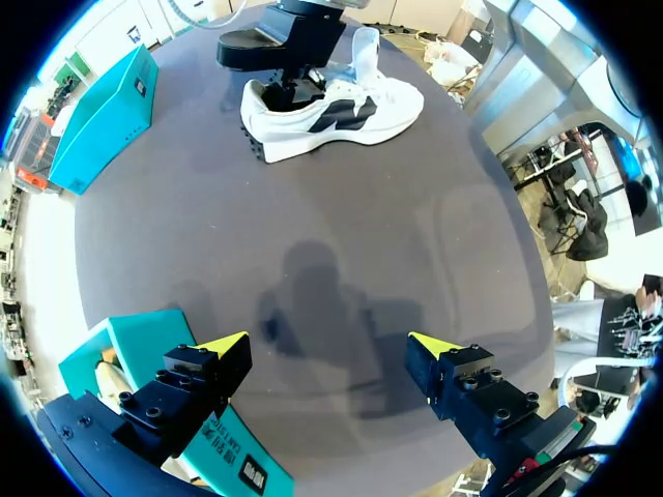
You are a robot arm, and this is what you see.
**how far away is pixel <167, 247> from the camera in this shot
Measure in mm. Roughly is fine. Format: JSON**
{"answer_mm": 270}

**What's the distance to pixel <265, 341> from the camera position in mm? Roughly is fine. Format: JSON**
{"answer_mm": 263}

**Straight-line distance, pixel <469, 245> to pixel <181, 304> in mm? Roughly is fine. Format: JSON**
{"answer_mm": 448}

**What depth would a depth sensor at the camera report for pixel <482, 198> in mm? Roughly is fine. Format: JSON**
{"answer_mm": 313}

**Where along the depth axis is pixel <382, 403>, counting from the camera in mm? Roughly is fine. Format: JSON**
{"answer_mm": 258}

